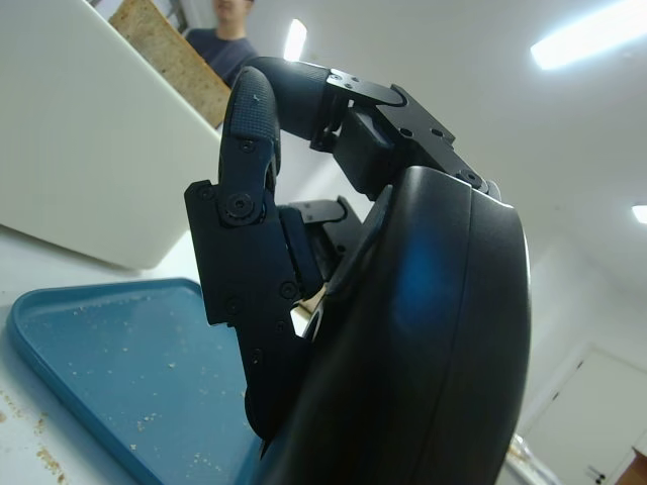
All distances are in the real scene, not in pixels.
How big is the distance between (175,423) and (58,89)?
212 mm

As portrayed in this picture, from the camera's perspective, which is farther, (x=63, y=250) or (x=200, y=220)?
(x=63, y=250)

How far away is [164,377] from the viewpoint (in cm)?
20.4

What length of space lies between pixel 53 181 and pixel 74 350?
11.6 centimetres

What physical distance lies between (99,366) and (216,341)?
0.13 m

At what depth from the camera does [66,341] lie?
17.0 centimetres

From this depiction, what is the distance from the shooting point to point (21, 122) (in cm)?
17.6

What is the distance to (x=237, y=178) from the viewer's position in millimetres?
80

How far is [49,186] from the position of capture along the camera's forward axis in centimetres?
20.4

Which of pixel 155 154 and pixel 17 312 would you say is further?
pixel 155 154

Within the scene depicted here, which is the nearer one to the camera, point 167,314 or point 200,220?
point 200,220

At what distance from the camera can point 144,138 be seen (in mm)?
231

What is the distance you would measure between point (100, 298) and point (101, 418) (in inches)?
3.88

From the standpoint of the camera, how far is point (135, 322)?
22.8 centimetres

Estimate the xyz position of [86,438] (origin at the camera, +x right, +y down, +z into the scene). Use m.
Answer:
(-0.102, 0.091, 0.134)

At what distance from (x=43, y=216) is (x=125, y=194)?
0.180ft

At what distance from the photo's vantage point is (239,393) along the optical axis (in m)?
0.25

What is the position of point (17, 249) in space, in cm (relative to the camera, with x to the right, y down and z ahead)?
(-20.1, 0.8, 20.3)

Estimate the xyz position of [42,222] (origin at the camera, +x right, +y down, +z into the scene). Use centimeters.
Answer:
(-19.2, -1.0, 21.4)

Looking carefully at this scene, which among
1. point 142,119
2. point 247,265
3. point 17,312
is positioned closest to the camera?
point 247,265

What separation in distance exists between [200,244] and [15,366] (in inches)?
5.44

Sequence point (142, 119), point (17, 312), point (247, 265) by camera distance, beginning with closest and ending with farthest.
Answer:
point (247, 265) → point (17, 312) → point (142, 119)

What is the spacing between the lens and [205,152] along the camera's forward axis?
273 mm
